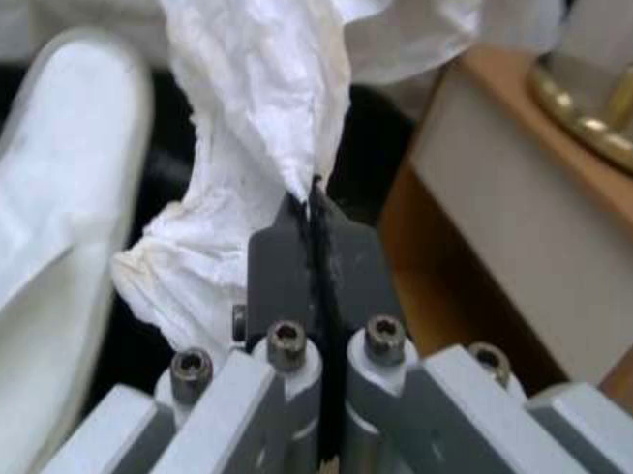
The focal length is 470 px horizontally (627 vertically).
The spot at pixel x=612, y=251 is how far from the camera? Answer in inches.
21.8 in
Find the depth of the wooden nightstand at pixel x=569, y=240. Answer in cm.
59.1 cm
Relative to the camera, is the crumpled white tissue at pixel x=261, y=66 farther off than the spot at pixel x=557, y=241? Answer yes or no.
no
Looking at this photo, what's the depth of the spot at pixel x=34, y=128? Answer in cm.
25.5 cm
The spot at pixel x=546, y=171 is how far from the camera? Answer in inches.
23.9 in
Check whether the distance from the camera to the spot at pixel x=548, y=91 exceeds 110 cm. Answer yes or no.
no
